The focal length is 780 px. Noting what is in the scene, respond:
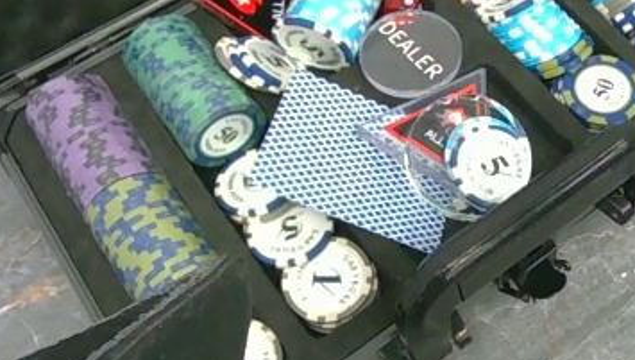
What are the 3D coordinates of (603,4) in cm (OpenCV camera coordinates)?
(14.4, -8.9, 37.1)

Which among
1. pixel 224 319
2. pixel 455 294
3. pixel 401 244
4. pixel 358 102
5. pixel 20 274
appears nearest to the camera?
pixel 224 319

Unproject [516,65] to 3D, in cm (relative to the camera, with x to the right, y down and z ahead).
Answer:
(9.6, -5.6, 36.6)

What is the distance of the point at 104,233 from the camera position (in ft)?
1.143

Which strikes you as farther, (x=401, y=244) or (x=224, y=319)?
(x=401, y=244)

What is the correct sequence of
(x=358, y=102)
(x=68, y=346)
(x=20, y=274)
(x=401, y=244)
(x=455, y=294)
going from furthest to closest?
(x=20, y=274)
(x=358, y=102)
(x=401, y=244)
(x=455, y=294)
(x=68, y=346)

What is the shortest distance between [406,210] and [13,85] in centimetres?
20.3

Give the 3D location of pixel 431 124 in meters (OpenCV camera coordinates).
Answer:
(0.052, -0.025, 0.345)

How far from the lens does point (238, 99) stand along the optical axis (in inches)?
14.30

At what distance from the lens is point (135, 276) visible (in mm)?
335

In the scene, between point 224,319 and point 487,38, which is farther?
point 487,38

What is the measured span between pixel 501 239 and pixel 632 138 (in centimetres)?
6.9

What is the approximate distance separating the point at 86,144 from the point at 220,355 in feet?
0.820

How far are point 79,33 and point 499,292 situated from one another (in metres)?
0.249

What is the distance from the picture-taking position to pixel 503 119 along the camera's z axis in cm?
34.9

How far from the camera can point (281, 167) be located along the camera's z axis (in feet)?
1.104

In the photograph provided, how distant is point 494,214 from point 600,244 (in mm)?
119

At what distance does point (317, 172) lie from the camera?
34.0 cm

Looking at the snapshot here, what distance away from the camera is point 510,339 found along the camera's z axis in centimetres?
36.4

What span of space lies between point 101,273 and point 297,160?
0.094 metres

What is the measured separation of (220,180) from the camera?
377 mm

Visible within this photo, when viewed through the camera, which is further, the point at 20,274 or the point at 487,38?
the point at 20,274

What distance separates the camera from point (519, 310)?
0.369m
